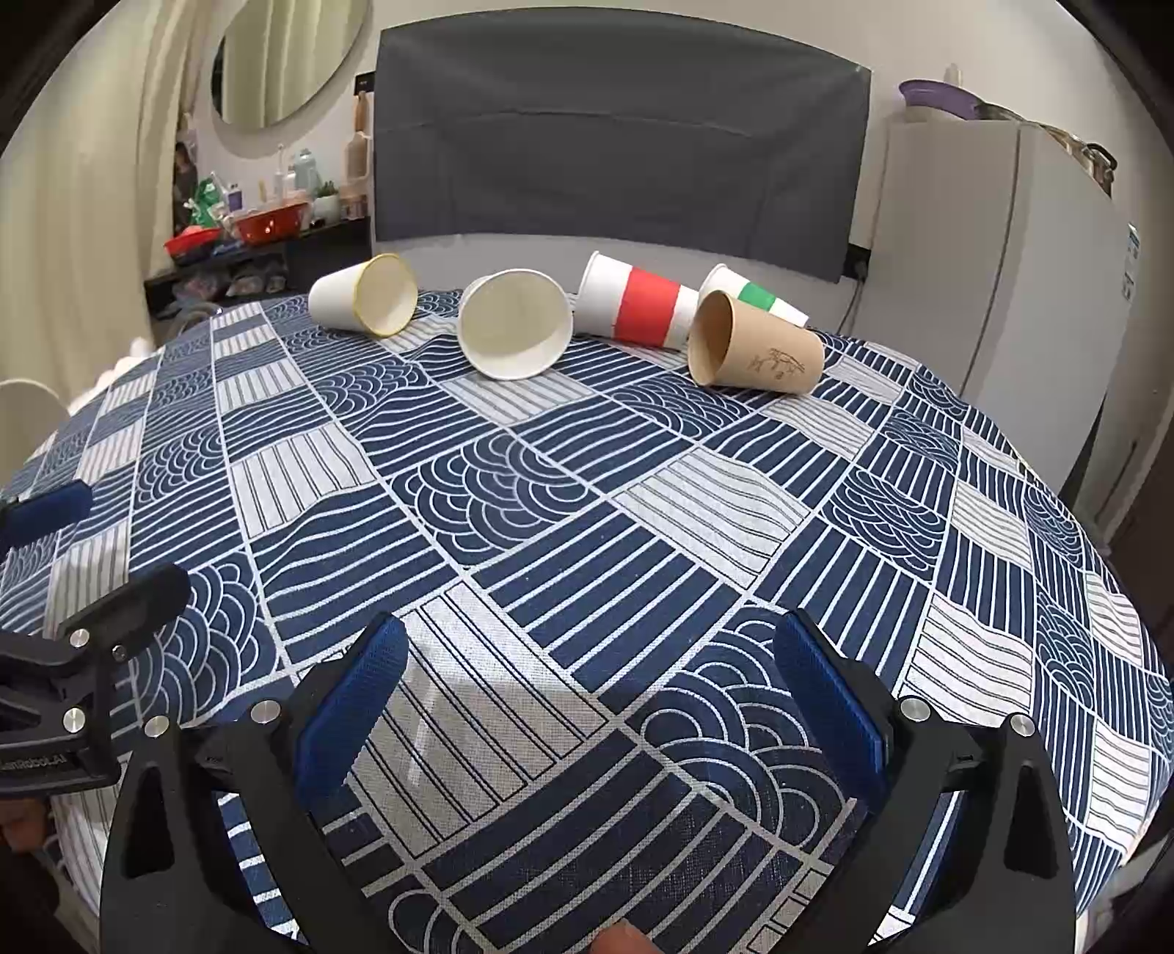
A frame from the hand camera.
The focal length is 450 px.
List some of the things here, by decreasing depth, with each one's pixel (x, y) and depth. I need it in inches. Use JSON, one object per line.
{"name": "clear plastic bottle", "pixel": [304, 165], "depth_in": 30.2}
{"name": "red plastic basket", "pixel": [260, 228], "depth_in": 24.7}
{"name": "green and white cup", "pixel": [720, 277], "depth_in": 13.5}
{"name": "white paper cup", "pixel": [377, 296], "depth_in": 13.1}
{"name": "red and white cup", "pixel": [616, 299], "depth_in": 12.8}
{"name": "white paper cup", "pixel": [513, 324], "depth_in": 11.1}
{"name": "brown paper cup", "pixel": [734, 342], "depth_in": 10.4}

